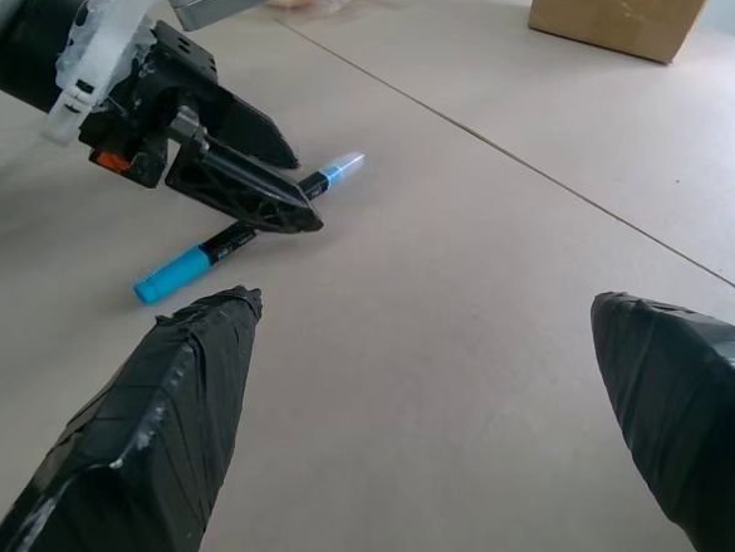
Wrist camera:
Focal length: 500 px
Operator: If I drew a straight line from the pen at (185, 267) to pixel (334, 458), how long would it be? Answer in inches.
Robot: 4.2 inches
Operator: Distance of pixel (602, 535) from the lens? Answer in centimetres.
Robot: 15.8 centimetres
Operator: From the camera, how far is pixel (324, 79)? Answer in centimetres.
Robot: 37.1 centimetres
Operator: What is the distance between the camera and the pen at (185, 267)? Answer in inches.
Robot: 8.7 inches
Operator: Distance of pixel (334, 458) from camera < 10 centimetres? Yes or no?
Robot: no
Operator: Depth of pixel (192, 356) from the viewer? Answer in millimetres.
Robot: 71 millimetres
